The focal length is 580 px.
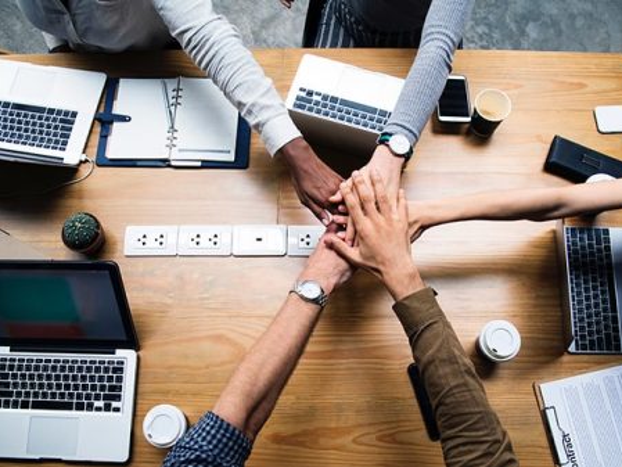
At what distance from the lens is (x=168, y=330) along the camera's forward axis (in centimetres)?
129

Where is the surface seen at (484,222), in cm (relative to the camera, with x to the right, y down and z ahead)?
(41, -3, 135)

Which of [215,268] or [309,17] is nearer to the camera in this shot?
[215,268]

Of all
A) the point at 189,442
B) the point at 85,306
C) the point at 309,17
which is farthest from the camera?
the point at 309,17

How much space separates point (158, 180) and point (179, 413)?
21.6 inches

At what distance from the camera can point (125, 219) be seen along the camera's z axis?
1370 millimetres

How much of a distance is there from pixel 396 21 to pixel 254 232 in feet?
2.60

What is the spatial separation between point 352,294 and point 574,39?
6.25ft

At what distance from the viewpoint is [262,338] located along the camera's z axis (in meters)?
1.12

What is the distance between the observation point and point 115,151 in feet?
4.62

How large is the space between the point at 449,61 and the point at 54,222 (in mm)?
1007

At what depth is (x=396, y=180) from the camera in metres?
1.33

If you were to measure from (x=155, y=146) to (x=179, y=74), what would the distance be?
214mm

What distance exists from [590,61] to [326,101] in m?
0.72

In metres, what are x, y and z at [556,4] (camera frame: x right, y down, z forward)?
(1.11, -1.03, 2.59)

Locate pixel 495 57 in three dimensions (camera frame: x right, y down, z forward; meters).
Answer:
(0.47, -0.45, 1.47)

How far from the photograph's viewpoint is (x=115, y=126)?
1424 millimetres

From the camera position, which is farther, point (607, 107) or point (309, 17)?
point (309, 17)

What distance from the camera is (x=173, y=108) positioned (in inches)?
56.2

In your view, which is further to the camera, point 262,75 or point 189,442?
point 262,75

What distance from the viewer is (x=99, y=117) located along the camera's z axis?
1.42 meters

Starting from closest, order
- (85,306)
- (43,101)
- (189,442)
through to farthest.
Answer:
(189,442)
(85,306)
(43,101)

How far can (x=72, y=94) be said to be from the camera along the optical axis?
1423 millimetres
